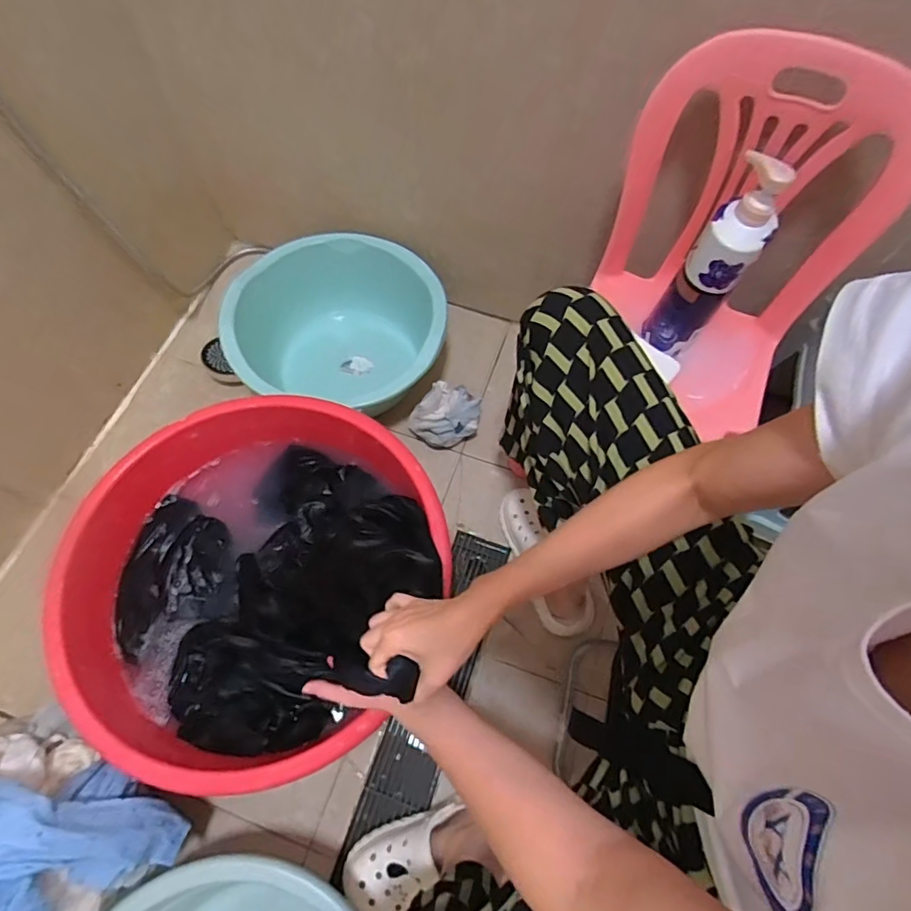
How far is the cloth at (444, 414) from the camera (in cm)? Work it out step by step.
Endpoints: (467, 390), (426, 444)
Real size ~ 12.3 cm
Size in the image = sqrt((467 - 426)**2 + (444 - 390)**2) = 68 px
Focal length ~ 520 px
Depth = focal length * real size / size in the image = 520 * 12.3 / 68 = 94.1 cm
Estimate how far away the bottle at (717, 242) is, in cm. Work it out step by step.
Endpoints: (781, 161), (663, 352)
Real size ~ 27.3 cm
Size in the image = sqrt((781 - 663)**2 + (352 - 161)**2) = 225 px
Depth = focal length * real size / size in the image = 520 * 27.3 / 225 = 63.1 cm
